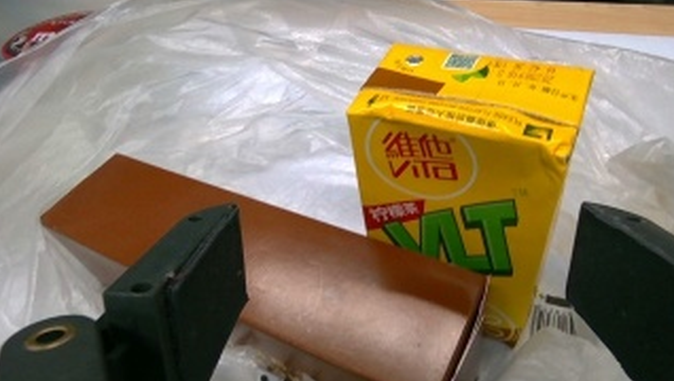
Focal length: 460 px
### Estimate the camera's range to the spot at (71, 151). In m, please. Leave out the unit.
0.233

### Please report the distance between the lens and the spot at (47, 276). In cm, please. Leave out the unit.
20.3

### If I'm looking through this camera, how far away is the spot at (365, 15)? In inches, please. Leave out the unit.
8.2

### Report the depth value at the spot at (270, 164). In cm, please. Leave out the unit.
28.6

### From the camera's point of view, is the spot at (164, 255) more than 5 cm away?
Yes.

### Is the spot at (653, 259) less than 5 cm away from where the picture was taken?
No.

